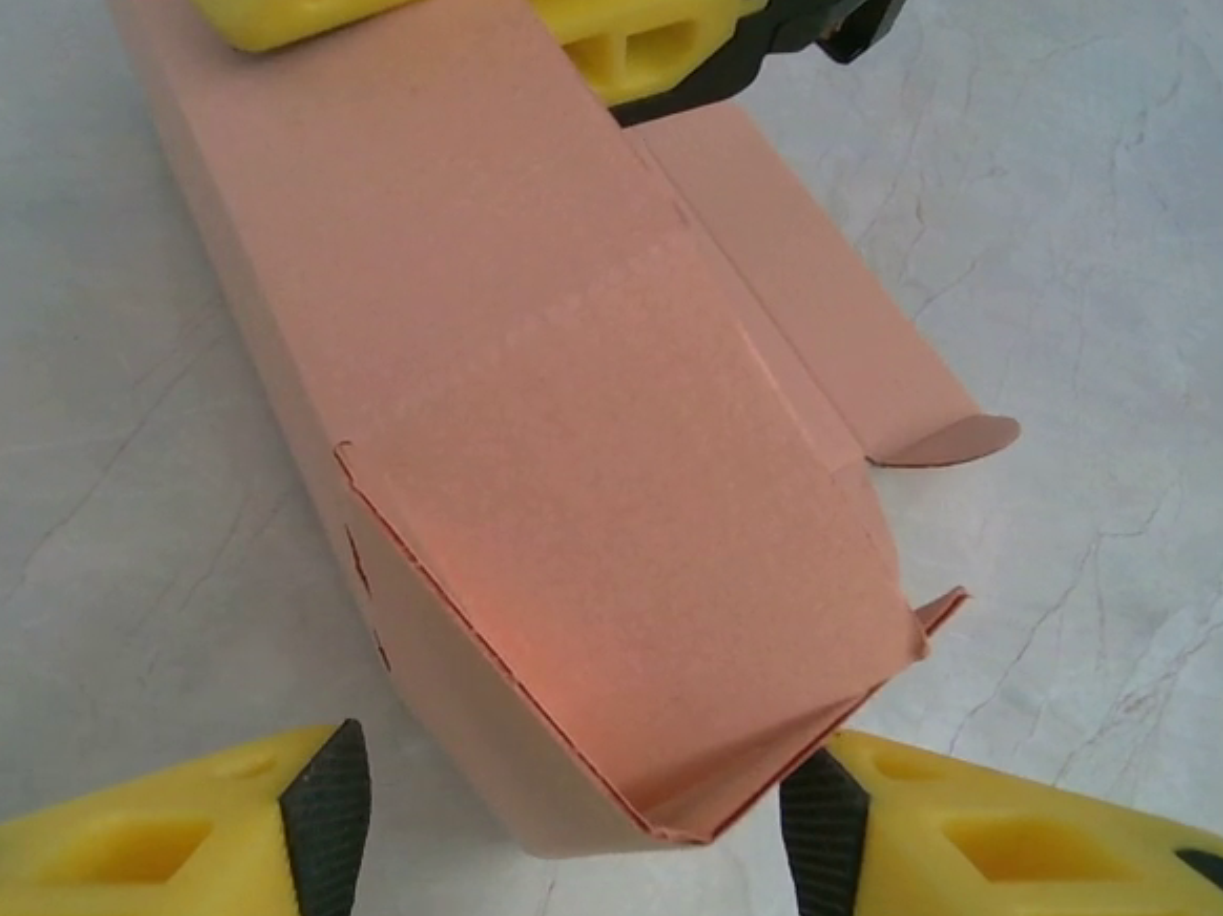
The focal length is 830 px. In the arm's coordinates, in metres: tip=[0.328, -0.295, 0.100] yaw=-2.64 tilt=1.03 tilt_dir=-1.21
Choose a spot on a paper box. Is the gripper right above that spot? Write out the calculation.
Paper box: pixel (587, 372)
Where the gripper would land: (575, 770)
Gap right in the picture ≈ -0.006 m
Gap up in the picture ≈ 0.033 m
Picture right, in the arm's axes = (cos(yaw), sin(yaw)) = (cos(-2.64), sin(-2.64)) = (-0.877, -0.481)
Picture up, in the arm's axes = (-sin(yaw), cos(yaw)) = (0.481, -0.877)
Move = gap right × picture right + gap up × picture up = -0.006 × (-0.877, -0.481) + 0.033 × (0.481, -0.877) = (0.021, -0.026) m
Goal = tip + move = (0.328, -0.295) + (0.021, -0.026) = (0.349, -0.321) m
Distance to move = √(0.021² + (-0.026)²) = 0.033 m
Lined up (within 0.02 m)? 0.033 ≥ 0.02, so no
